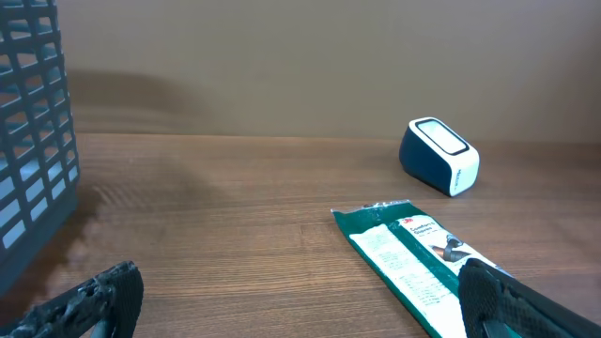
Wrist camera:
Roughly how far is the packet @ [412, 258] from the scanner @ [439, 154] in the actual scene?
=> About 0.202 metres
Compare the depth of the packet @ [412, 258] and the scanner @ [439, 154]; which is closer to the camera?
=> The packet
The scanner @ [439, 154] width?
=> About 0.136 metres
